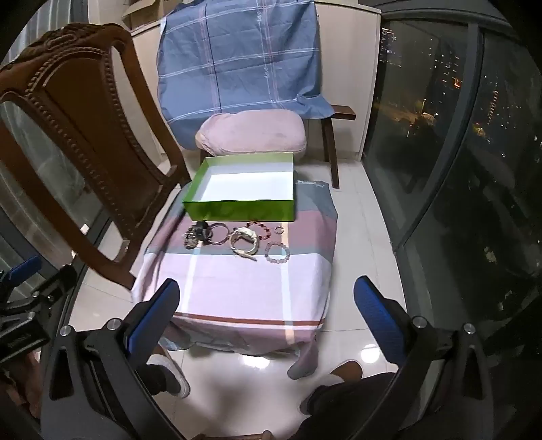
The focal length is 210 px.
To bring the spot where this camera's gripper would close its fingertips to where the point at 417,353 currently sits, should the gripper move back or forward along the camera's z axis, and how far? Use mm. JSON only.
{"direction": "back", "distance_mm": 84}

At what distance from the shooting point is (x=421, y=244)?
27.31 inches

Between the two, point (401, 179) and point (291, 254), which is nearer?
point (291, 254)

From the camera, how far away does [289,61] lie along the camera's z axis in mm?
901

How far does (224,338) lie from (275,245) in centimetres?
24.9

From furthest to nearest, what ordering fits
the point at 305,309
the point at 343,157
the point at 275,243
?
1. the point at 343,157
2. the point at 275,243
3. the point at 305,309

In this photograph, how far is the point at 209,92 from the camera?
39.57 inches

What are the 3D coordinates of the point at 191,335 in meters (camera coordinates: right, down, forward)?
(-0.215, 0.325, 0.492)

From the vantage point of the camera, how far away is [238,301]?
39.0cm

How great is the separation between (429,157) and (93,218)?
183.2 centimetres

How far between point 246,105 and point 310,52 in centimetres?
48.2

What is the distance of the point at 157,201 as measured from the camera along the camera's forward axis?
484 mm

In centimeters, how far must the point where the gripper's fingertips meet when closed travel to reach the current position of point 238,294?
30.0

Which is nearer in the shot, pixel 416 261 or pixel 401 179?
pixel 416 261

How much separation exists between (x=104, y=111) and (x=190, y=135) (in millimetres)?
828

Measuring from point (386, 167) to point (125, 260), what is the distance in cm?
127.0

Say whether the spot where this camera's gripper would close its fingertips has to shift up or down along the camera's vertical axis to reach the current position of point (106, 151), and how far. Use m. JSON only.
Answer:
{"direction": "up", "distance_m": 0.180}

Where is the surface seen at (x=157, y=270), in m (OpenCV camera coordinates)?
(-0.263, 0.122, 0.439)

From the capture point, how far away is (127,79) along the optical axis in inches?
14.71

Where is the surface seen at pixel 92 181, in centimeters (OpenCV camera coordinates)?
(-34.2, -7.4, 29.5)

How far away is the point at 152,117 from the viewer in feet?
1.487

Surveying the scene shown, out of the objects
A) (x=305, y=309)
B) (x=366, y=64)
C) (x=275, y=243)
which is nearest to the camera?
(x=305, y=309)

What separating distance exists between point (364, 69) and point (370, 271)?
112.6 centimetres

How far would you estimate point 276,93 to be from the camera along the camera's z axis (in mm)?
1038

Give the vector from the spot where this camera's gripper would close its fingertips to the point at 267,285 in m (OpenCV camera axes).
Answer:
(-0.003, 0.096, 0.279)

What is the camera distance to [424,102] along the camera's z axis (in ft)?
1.911

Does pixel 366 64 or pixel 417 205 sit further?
pixel 366 64
